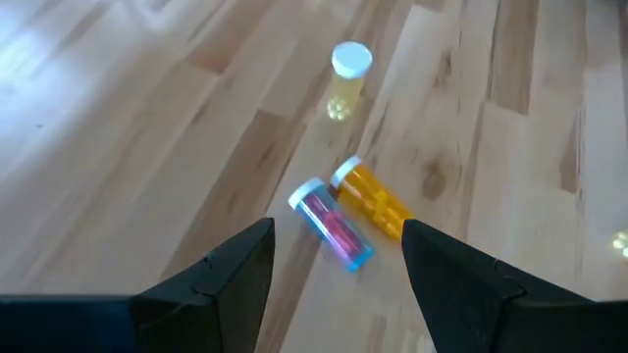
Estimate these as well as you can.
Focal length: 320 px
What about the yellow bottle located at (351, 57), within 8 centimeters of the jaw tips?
No.
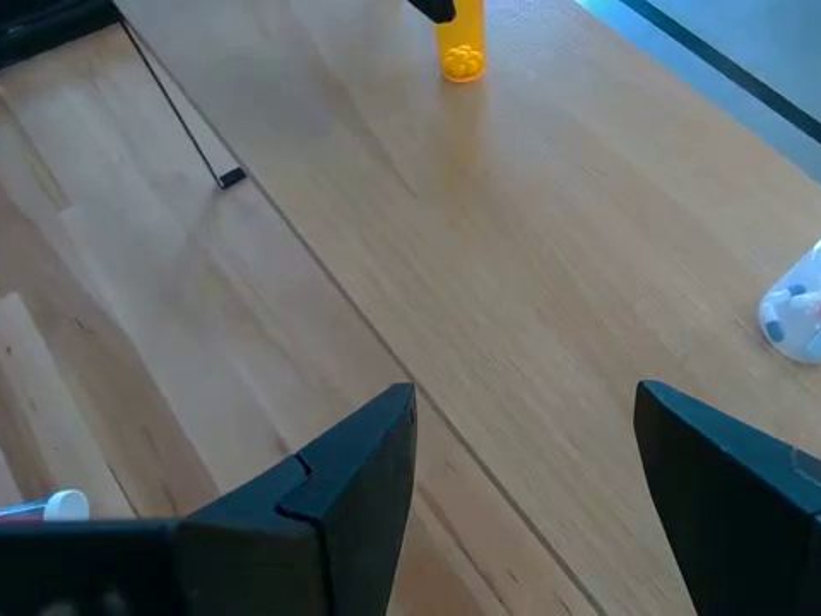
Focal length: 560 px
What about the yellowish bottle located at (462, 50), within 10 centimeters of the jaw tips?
No.
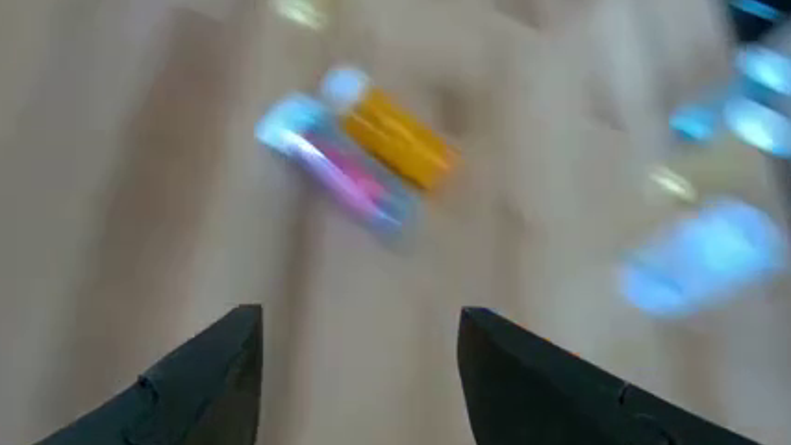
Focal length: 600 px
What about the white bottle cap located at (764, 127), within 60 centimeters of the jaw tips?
Yes.
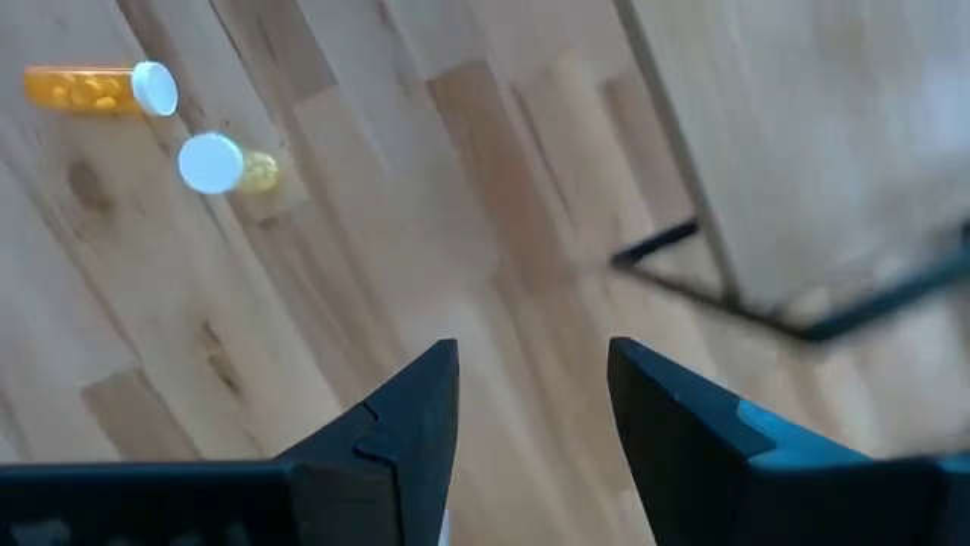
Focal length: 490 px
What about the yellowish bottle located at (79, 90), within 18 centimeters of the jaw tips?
No.
